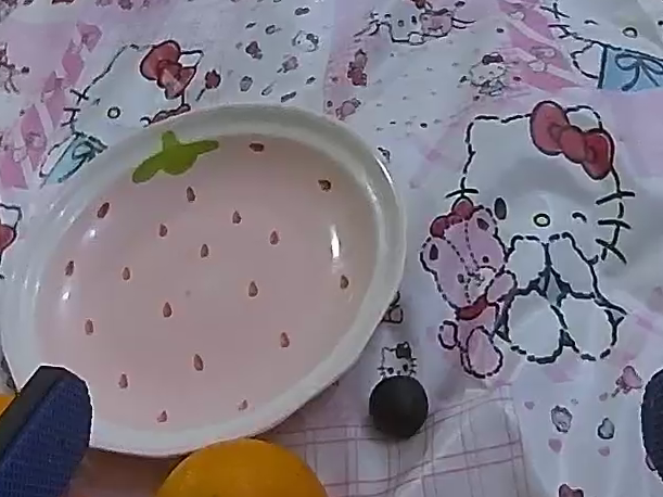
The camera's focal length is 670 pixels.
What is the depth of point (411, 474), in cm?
22.6
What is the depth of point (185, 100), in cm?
40.6
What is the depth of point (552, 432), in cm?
22.2
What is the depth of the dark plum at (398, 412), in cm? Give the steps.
Real size ≈ 2.6 cm
Edges: (398, 373), (398, 441)
Size in pixels = 441 - 373 = 68 px
Distance from the camera = focal length · real size / size in pixels = 670 · 2.6 / 68 = 25.6 cm
